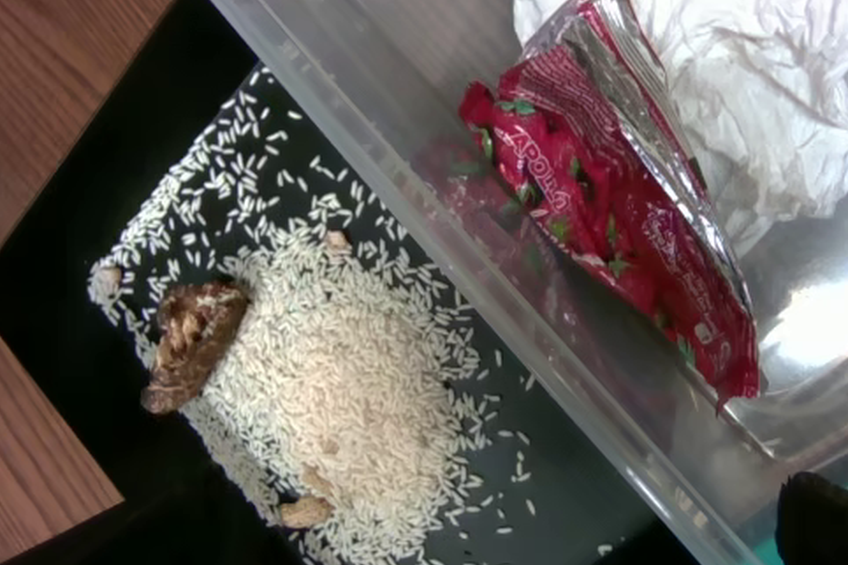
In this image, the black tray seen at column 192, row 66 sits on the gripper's left.
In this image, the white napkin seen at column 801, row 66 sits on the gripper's right.
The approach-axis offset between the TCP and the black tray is 17.4cm.
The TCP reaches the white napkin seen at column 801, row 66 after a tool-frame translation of 8.5cm to the right, 5.9cm up and 10.5cm forward.
